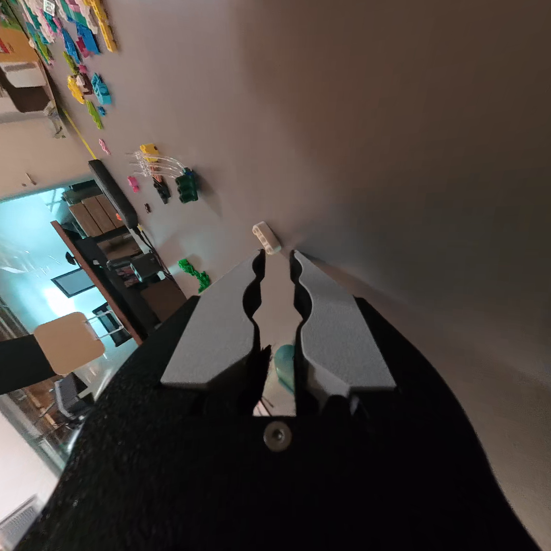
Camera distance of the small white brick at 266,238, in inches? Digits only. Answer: 6.2
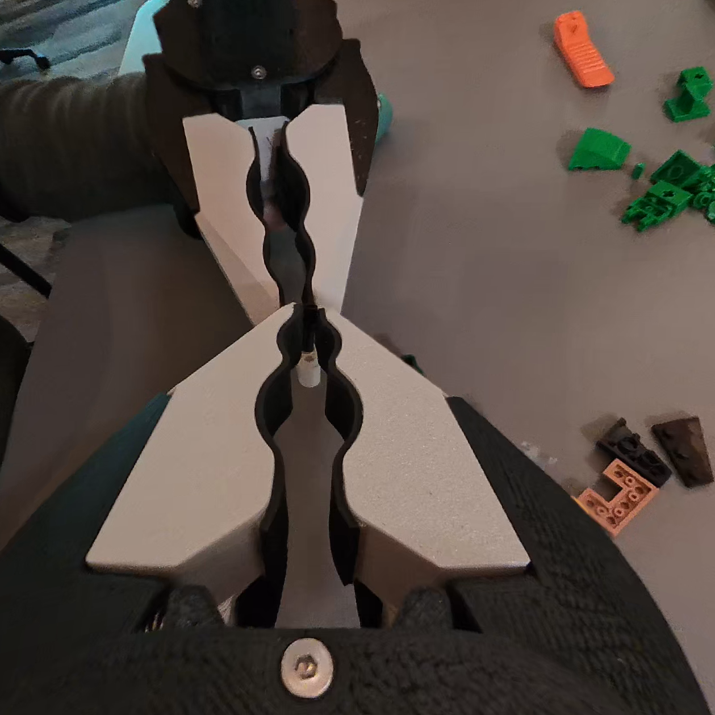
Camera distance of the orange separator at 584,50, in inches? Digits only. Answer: 11.9
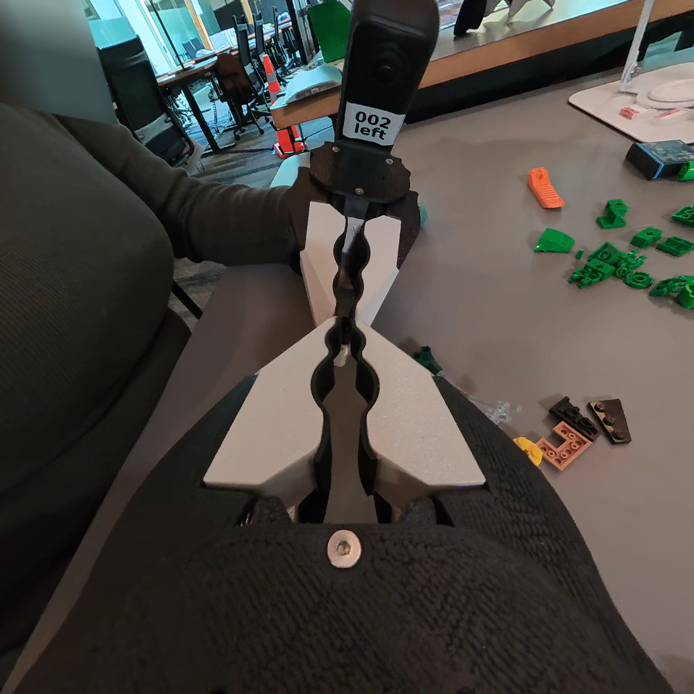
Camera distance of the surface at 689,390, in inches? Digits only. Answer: 6.4
